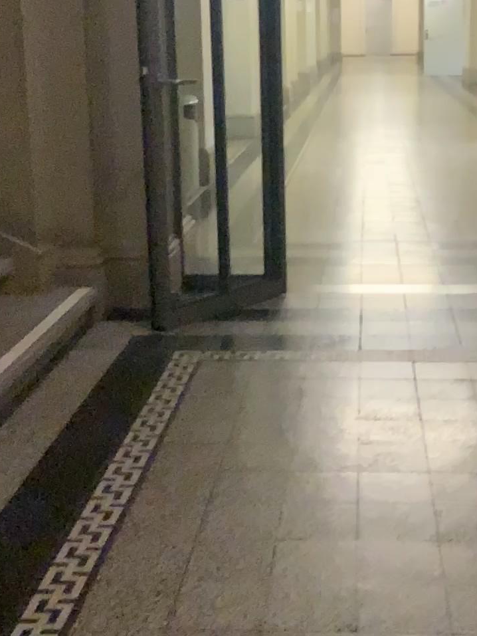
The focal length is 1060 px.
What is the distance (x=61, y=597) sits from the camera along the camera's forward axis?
246 centimetres

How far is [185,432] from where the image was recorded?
339cm

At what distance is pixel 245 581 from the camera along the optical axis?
250cm

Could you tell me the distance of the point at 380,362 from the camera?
157 inches

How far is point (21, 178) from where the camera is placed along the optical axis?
4.44 metres

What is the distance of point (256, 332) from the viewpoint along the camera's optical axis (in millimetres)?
4384

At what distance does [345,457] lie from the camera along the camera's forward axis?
3157 millimetres

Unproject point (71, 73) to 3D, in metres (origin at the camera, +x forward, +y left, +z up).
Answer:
(4.54, 0.72, 1.05)

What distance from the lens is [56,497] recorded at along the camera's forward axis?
295 centimetres

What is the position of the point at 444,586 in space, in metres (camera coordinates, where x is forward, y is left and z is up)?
(2.43, -0.47, -0.60)

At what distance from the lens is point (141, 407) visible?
362 centimetres
